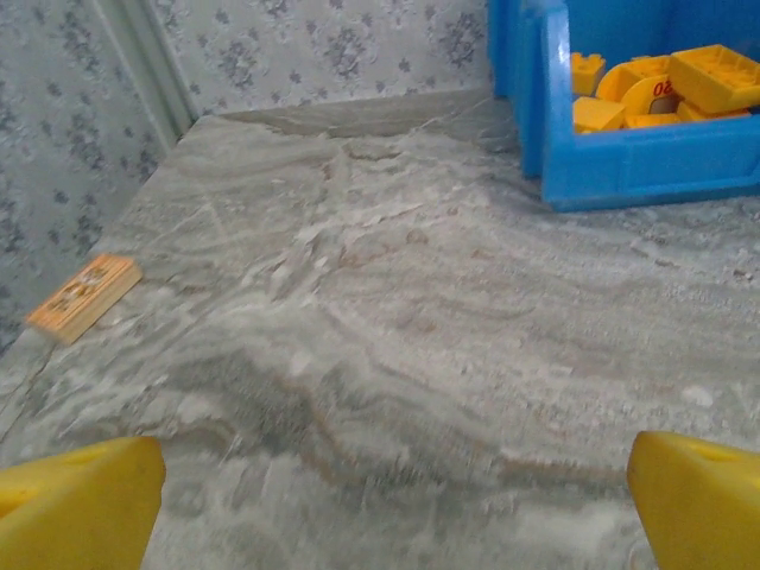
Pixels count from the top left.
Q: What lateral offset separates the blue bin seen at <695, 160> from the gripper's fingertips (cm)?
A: 16.0 cm right
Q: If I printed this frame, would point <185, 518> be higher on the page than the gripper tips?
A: no
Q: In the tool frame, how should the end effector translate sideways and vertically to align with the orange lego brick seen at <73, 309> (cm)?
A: 18.3 cm left, 5.5 cm down
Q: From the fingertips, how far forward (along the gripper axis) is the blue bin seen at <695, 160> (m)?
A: 0.181 m
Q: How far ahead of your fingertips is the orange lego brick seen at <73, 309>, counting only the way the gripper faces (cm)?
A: 16.3 cm
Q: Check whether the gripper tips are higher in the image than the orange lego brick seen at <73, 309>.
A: no
